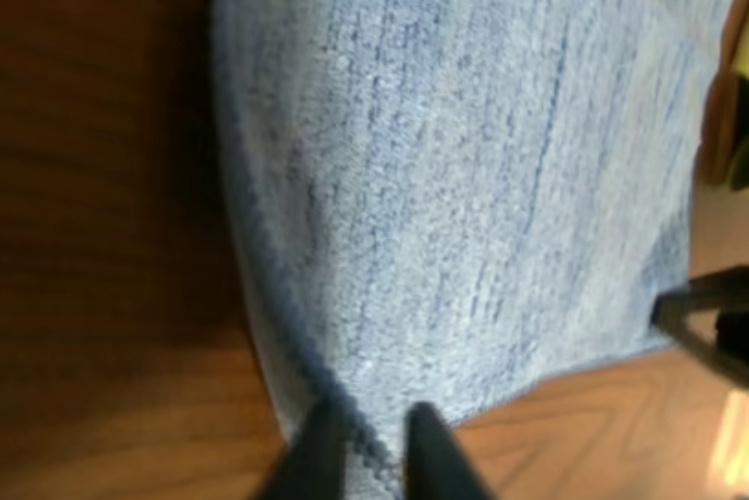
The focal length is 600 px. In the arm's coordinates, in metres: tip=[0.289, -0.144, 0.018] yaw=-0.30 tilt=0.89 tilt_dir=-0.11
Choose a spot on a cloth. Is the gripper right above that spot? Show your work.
Cloth: at (469, 32)
Where the gripper would land: (235, 361)
Error right in the picture ~ 0.069 m
Error up in the picture ~ 0.061 m
Picture right, in the arm's axes = (cos(yaw), sin(yaw)) = (cos(-0.30), sin(-0.30)) = (0.955, -0.296)
Picture up, in the arm's axes = (-sin(yaw), cos(yaw)) = (0.296, 0.955)
Move = error right * picture right + error up * picture up = 0.069 * (0.955, -0.296) + 0.061 * (0.296, 0.955) = (0.084, 0.038) m
Target = tip + move = (0.289, -0.144) + (0.084, 0.038) = (0.373, -0.106) m
Distance to move = sqrt(0.084**2 + 0.038**2) = 0.092 m
Lined up (within 0.02 m)? 0.092 >= 0.02, so no
